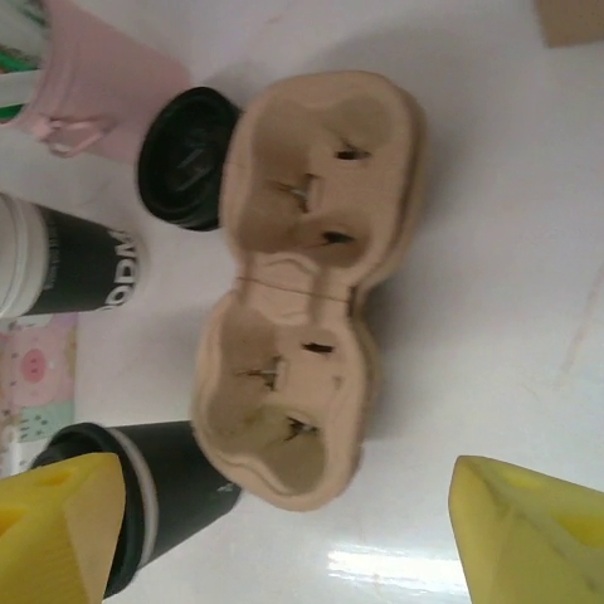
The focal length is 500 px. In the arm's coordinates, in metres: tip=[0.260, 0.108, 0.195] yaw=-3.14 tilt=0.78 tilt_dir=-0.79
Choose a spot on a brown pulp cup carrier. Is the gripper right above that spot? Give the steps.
Brown pulp cup carrier: at (308, 290)
Where the gripper would land: (498, 389)
Gap right in the picture ≈ -0.072 m
Gap up in the picture ≈ 0.048 m
Picture right, in the arm's axes = (cos(yaw), sin(yaw)) = (cos(-3.14), sin(-3.14)) = (-1.000, -0.002)
Picture up, in the arm's axes = (-sin(yaw), cos(yaw)) = (0.002, -1.000)
Move = gap right · picture right + gap up · picture up = -0.072 · (-1.000, -0.002) + 0.048 · (0.002, -1.000) = (0.072, -0.048) m
New position = tip + move = (0.260, 0.108) + (0.072, -0.048) = (0.332, 0.060) m
Distance to move = √(0.072² + (-0.048)²) = 0.087 m
Lined up (within 0.02 m)? 0.087 ≥ 0.02, so no
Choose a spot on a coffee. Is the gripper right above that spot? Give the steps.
Coffee: at (151, 491)
Where the gripper would land: (498, 389)
Gap right in the picture ≈ -0.144 m
Gap up in the picture ≈ -0.053 m
Picture right, in the arm's axes = (cos(yaw), sin(yaw)) = (cos(-3.14), sin(-3.14)) = (-1.000, -0.002)
Picture up, in the arm's axes = (-sin(yaw), cos(yaw)) = (0.002, -1.000)
Move = gap right · picture right + gap up · picture up = -0.144 · (-1.000, -0.002) + (-0.053) · (0.002, -1.000) = (0.144, 0.053) m
New position = tip + move = (0.260, 0.108) + (0.144, 0.053) = (0.404, 0.161) m
Distance to move = √(0.144² + 0.053²) = 0.153 m
Lined up (within 0.02 m)? 0.153 ≥ 0.02, so no
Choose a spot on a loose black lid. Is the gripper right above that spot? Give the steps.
Loose black lid: at (186, 157)
Where the gripper would land: (498, 389)
Gap right in the picture ≈ -0.193 m
Gap up in the picture ≈ 0.147 m
Picture right, in the arm's axes = (cos(yaw), sin(yaw)) = (cos(-3.14), sin(-3.14)) = (-1.000, -0.002)
Picture up, in the arm's axes = (-sin(yaw), cos(yaw)) = (0.002, -1.000)
Move = gap right · picture right + gap up · picture up = -0.193 · (-1.000, -0.002) + 0.147 · (0.002, -1.000) = (0.193, -0.147) m
New position = tip + move = (0.260, 0.108) + (0.193, -0.147) = (0.453, -0.039) m
Distance to move = √(0.193² + (-0.147)²) = 0.243 m
Lined up (within 0.02 m)? 0.243 ≥ 0.02, so no
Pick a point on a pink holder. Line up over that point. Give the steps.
Pink holder: at (96, 76)
Where the gripper would land: (498, 389)
Gap right in the picture ≈ -0.219 m
Gap up in the picture ≈ 0.189 m
Picture right, in the arm's axes = (cos(yaw), sin(yaw)) = (cos(-3.14), sin(-3.14)) = (-1.000, -0.002)
Picture up, in the arm's axes = (-sin(yaw), cos(yaw)) = (0.002, -1.000)
Move = gap right · picture right + gap up · picture up = -0.219 · (-1.000, -0.002) + 0.189 · (0.002, -1.000) = (0.219, -0.189) m
New position = tip + move = (0.260, 0.108) + (0.219, -0.189) = (0.479, -0.081) m
Distance to move = √(0.219² + (-0.189)²) = 0.289 m
Lined up before moving (within 0.02 m)? 0.289 ≥ 0.02, so no
